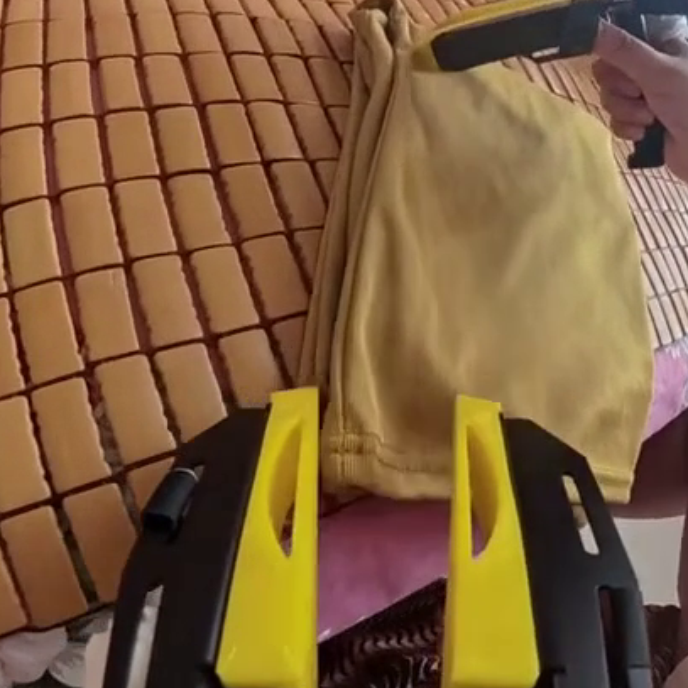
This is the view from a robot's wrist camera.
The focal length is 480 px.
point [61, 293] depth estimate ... 16 centimetres
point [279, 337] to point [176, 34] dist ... 18 centimetres
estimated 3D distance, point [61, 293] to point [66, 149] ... 7 centimetres
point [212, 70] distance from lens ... 22 centimetres
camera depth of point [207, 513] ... 8 centimetres
